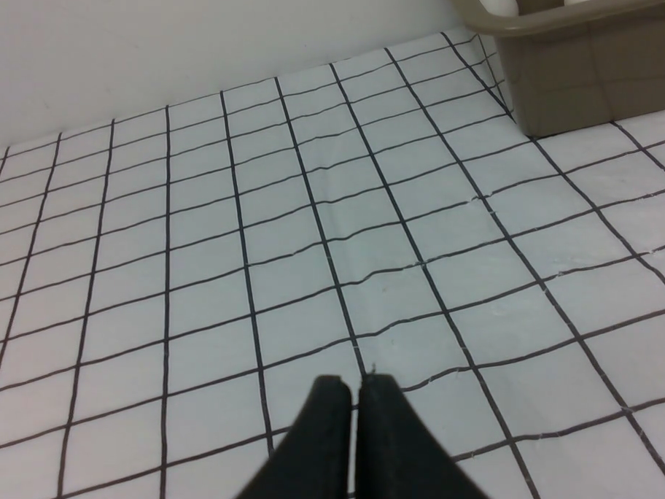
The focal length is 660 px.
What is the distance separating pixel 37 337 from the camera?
36.8 cm

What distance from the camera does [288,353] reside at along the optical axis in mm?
324

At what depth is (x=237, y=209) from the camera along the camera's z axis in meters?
0.428

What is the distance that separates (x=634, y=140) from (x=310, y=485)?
0.384 m

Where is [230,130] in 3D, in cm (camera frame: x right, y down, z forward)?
(-7.9, -9.2, 51.1)

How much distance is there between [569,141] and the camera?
1.354ft

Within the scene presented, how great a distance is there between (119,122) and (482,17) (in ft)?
1.044

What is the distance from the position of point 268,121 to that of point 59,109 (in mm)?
181

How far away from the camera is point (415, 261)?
357mm

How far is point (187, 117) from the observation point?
21.36 inches

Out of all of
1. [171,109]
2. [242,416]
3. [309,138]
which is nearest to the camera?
[242,416]

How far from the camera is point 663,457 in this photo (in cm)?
24.7

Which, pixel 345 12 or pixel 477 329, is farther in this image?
pixel 345 12

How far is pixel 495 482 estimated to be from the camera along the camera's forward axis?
25.2 cm

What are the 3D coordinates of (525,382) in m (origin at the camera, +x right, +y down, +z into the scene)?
(0.083, 0.058, 0.284)

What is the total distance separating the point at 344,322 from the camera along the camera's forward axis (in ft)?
1.089

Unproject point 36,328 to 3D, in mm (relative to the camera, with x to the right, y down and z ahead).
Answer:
(-166, 45, 374)

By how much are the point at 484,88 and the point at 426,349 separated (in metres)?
0.253

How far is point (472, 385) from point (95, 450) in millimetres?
172

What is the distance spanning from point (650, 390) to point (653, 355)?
1.9 cm

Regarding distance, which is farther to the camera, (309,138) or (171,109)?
(171,109)

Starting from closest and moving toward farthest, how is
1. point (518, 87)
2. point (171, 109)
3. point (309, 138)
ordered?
point (518, 87) → point (309, 138) → point (171, 109)

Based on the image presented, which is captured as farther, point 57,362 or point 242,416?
point 57,362
